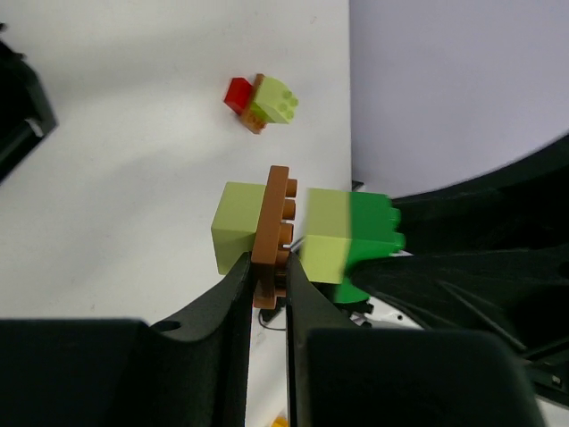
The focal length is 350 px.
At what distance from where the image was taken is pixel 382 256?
148 mm

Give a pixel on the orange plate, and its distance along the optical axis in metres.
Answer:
(271,227), 0.141 metres

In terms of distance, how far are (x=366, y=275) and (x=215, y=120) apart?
30.5 cm

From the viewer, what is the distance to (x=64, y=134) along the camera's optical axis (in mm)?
272

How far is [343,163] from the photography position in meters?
0.699

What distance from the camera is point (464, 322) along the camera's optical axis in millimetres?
158

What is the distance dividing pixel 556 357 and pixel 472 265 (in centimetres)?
6.2

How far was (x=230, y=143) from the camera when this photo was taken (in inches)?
16.73

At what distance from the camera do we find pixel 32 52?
0.244 m

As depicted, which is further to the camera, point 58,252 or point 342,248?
point 58,252

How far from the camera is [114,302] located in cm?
33.7

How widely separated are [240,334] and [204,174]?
0.325 m

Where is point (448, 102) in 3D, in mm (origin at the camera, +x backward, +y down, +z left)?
(-610, -195, -288)

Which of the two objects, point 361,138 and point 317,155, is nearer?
point 317,155

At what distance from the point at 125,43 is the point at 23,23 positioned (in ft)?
0.243

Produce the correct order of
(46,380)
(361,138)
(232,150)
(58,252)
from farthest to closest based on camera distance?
(361,138)
(232,150)
(58,252)
(46,380)

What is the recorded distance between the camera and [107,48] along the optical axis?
0.285 metres

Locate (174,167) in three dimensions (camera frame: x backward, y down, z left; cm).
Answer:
(-36.4, -4.8, 11.5)
